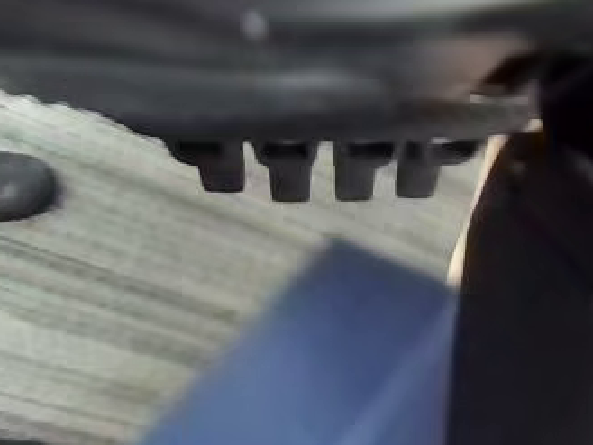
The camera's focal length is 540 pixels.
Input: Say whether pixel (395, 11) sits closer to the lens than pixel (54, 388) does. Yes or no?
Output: yes
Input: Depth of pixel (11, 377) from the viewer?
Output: I'd say 56.7 centimeters.
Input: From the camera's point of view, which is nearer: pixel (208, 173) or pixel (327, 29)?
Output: That's pixel (327, 29).
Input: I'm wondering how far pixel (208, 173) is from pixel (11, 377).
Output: Just about 53.1 centimeters.
